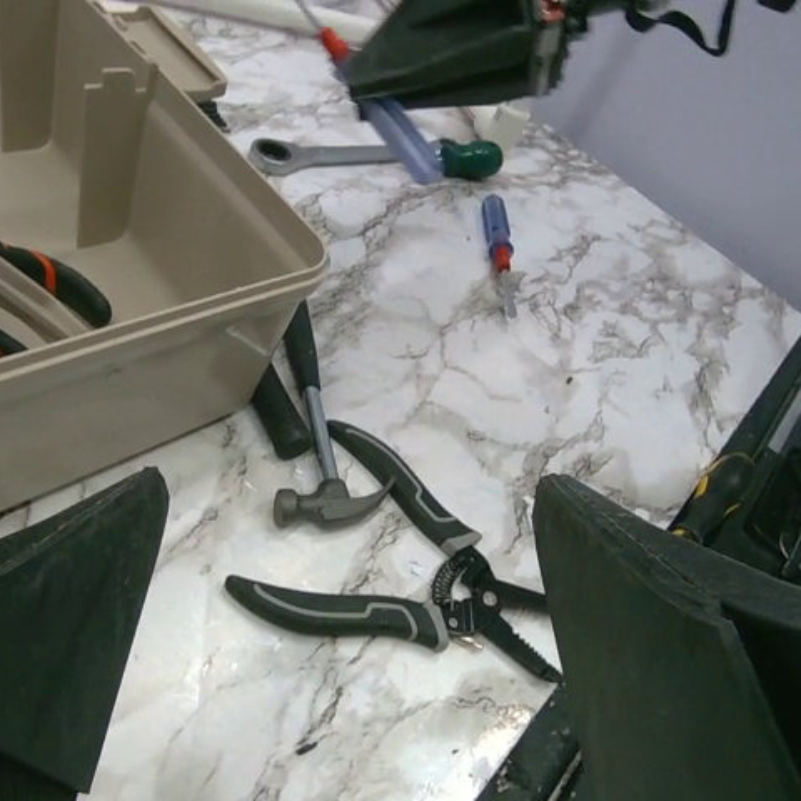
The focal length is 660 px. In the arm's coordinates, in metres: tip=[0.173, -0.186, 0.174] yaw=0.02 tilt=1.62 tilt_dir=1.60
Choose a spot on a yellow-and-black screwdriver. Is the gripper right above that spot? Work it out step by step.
Yellow-and-black screwdriver: pixel (718, 493)
Where the gripper would land: (237, 714)
Gap right in the picture: about 0.297 m
Gap up in the picture: about 0.167 m
Picture right, in the arm's axes = (cos(yaw), sin(yaw)) = (cos(0.02), sin(0.02)) = (1.000, 0.020)
Picture up, in the arm's axes = (-sin(yaw), cos(yaw)) = (-0.020, 1.000)
Move = gap right * picture right + gap up * picture up = 0.297 * (1.000, 0.020) + 0.167 * (-0.020, 1.000) = (0.294, 0.173) m
New position = tip + move = (0.173, -0.186) + (0.294, 0.173) = (0.467, -0.013) m
Distance to move = sqrt(0.294^2 + 0.173^2) = 0.341 m
Lined up (within 0.02 m)? 0.341 >= 0.02, so no
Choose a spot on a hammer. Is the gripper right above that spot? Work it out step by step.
Hammer: pixel (329, 508)
Where the gripper would land: (237, 714)
Gap right in the picture: about 0.029 m
Gap up in the picture: about 0.094 m
Picture right, in the arm's axes = (cos(yaw), sin(yaw)) = (cos(0.02), sin(0.02)) = (1.000, 0.020)
Picture up, in the arm's axes = (-sin(yaw), cos(yaw)) = (-0.020, 1.000)
Move = gap right * picture right + gap up * picture up = 0.029 * (1.000, 0.020) + 0.094 * (-0.020, 1.000) = (0.027, 0.095) m
New position = tip + move = (0.173, -0.186) + (0.027, 0.095) = (0.200, -0.091) m
Distance to move = sqrt(0.027^2 + 0.095^2) = 0.099 m
Lined up (within 0.02 m)? 0.099 >= 0.02, so no
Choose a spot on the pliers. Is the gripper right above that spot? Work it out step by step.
Pliers: pixel (444, 618)
Where the gripper would land: (237, 714)
Gap right in the picture: about 0.090 m
Gap up in the picture: about 0.050 m
Picture right, in the arm's axes = (cos(yaw), sin(yaw)) = (cos(0.02), sin(0.02)) = (1.000, 0.020)
Picture up, in the arm's axes = (-sin(yaw), cos(yaw)) = (-0.020, 1.000)
Move = gap right * picture right + gap up * picture up = 0.090 * (1.000, 0.020) + 0.050 * (-0.020, 1.000) = (0.089, 0.052) m
New position = tip + move = (0.173, -0.186) + (0.089, 0.052) = (0.262, -0.134) m
Distance to move = sqrt(0.089^2 + 0.052^2) = 0.103 m
Lined up (within 0.02 m)? 0.103 >= 0.02, so no
